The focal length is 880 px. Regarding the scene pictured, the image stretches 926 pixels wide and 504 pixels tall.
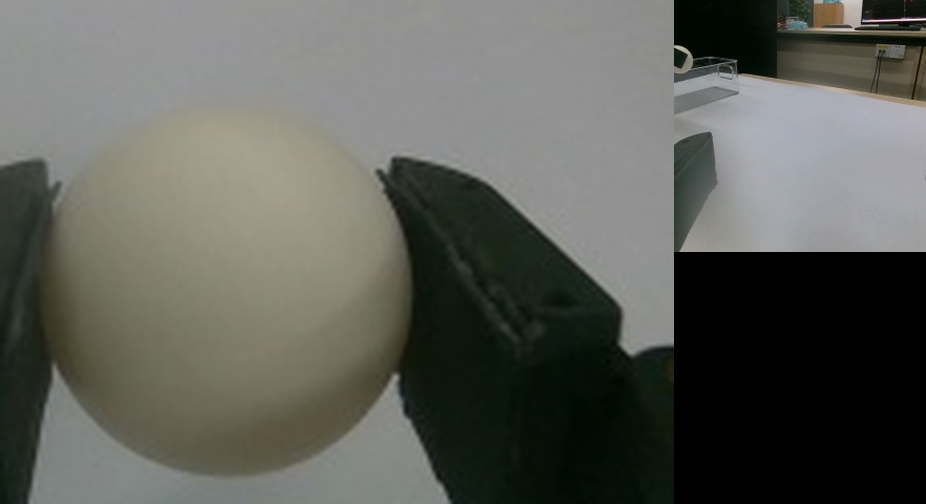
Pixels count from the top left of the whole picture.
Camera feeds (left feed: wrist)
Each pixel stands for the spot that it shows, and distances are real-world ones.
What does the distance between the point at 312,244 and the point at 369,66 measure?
22.6 centimetres

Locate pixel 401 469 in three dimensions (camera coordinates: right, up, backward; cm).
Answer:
(1.3, -4.9, -21.2)

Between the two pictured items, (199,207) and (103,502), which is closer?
(199,207)

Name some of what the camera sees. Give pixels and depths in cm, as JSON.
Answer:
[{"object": "white ball", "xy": [228, 296], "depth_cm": 6.9}]

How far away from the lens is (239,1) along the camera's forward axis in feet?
0.928

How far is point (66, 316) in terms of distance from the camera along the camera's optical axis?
0.269ft

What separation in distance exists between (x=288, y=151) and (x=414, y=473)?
0.152m

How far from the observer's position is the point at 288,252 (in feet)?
0.229

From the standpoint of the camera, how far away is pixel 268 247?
6.9 centimetres

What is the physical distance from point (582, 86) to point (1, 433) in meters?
0.285

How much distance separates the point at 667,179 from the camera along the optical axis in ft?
1.018

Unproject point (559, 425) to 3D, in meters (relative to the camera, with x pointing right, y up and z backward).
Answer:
(0.017, -0.013, -0.075)

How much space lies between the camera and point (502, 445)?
76 millimetres

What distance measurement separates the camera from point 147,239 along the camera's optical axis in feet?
0.230

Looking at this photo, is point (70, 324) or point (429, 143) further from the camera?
point (429, 143)

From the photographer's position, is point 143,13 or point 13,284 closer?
point 13,284

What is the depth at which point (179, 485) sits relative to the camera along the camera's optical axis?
0.615ft
